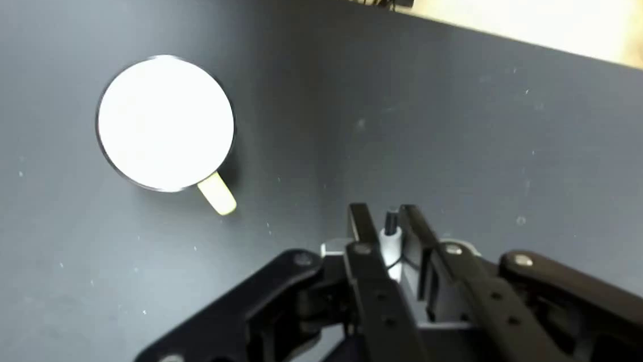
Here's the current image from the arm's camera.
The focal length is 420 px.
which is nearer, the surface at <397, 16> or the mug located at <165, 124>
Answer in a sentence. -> Between the surface at <397, 16> and the mug located at <165, 124>, the lens is nearest to the mug located at <165, 124>.
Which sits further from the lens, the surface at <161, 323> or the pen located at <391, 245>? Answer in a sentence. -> As for the pen located at <391, 245> and the surface at <161, 323>, the farther away is the surface at <161, 323>.
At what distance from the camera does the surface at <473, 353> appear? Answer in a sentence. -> From the lens, the surface at <473, 353> is about 0.089 metres away.
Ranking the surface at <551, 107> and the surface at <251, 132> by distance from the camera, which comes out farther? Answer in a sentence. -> Of the two, the surface at <551, 107> and the surface at <251, 132>, the farther is the surface at <551, 107>.
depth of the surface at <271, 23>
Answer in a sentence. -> The surface at <271, 23> lies at roughly 0.398 metres from the camera.
